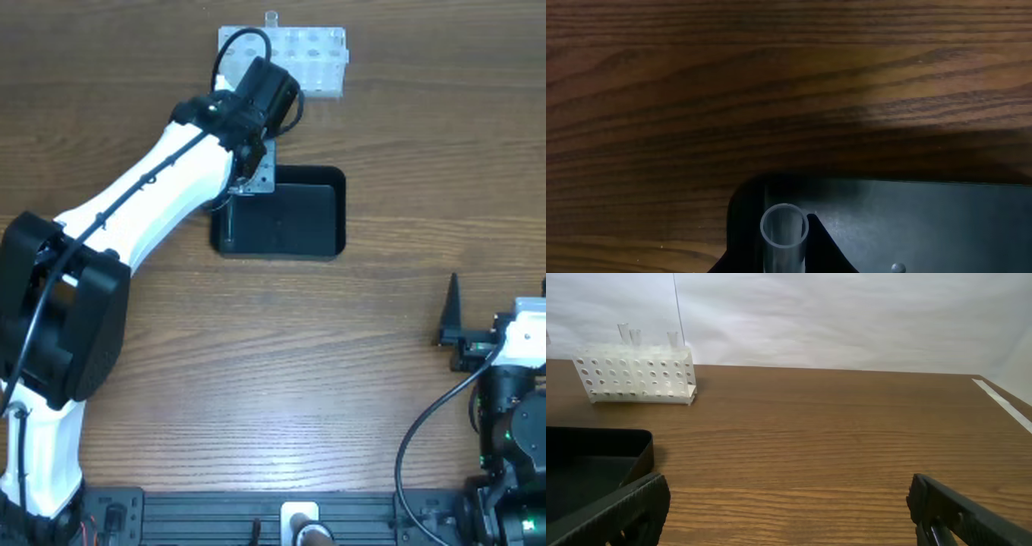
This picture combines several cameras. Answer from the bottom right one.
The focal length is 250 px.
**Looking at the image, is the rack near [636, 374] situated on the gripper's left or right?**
left

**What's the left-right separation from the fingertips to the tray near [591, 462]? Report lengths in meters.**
left 0.262 meters

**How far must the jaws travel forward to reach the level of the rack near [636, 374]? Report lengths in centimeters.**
~32.9 centimeters

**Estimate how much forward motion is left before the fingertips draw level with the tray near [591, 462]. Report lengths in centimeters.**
~17.7 centimeters

